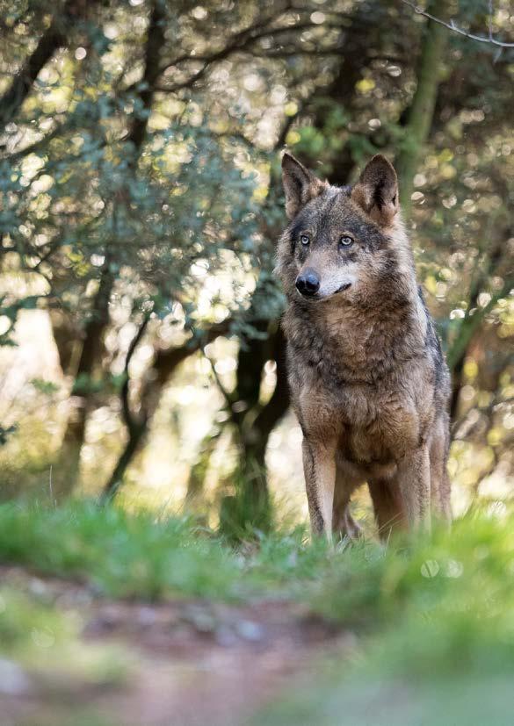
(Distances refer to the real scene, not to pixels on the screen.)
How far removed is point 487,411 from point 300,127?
17.9ft

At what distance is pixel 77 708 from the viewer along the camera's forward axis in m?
6.14

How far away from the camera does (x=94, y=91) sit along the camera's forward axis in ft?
60.2

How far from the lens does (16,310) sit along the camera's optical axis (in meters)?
17.2

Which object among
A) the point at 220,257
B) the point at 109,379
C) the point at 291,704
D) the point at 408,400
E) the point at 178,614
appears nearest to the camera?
the point at 291,704

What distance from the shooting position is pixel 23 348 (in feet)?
92.7

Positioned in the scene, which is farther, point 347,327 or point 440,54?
point 440,54

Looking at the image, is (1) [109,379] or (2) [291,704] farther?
(1) [109,379]

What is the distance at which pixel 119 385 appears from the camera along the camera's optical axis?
22172mm

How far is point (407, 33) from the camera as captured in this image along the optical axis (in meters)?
22.4

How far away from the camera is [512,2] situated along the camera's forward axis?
2167 centimetres

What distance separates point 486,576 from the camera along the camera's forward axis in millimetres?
8453

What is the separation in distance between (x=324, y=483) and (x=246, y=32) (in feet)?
31.8

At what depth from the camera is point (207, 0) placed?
21.3m

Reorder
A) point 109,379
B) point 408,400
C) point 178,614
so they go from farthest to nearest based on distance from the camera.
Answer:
point 109,379
point 408,400
point 178,614

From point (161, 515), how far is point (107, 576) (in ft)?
12.6

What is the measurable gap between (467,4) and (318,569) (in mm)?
11763

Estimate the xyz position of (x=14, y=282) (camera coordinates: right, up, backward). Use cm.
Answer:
(-298, 99, -2339)

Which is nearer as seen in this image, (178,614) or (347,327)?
(178,614)

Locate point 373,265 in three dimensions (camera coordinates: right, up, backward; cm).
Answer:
(83, 69, -1348)

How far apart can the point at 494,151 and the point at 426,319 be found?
31.7 ft

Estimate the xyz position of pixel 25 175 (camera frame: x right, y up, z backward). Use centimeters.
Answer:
(-218, 177, -1789)

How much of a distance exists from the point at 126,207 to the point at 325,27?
5.23 m
